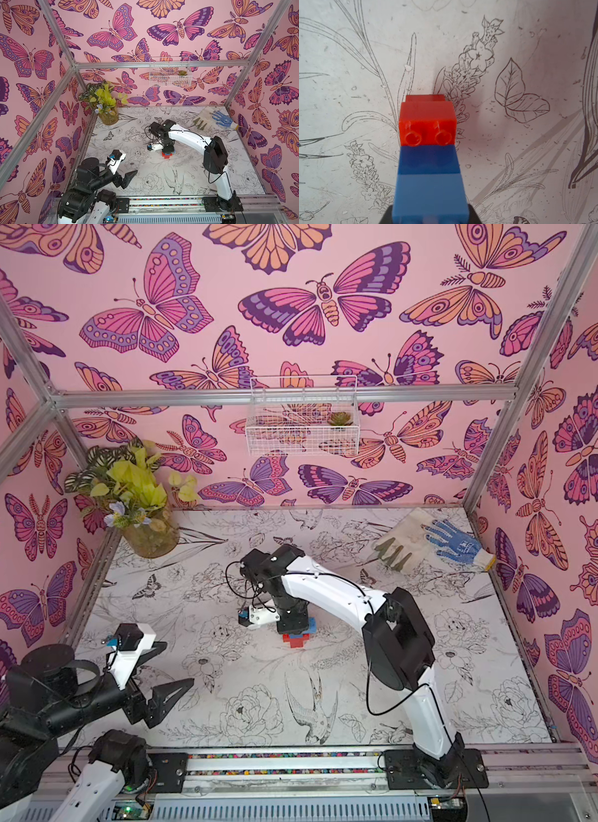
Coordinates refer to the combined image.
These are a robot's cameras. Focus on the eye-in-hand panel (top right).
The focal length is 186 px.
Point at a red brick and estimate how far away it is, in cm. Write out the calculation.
Position in the image: (427, 125)
Edge pixels: (399, 121), (456, 120)
Apparent size = sqrt((456 - 399)^2 + (121 - 120)^2) = 57 px
Real size: about 3.2 cm
Depth = focal length * real size / apparent size = 186 * 3.2 / 57 = 10.4 cm
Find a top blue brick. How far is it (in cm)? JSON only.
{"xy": [430, 194], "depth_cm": 8.6}
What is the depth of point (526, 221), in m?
0.267
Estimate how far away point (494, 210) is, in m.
0.248
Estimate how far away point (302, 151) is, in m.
0.179
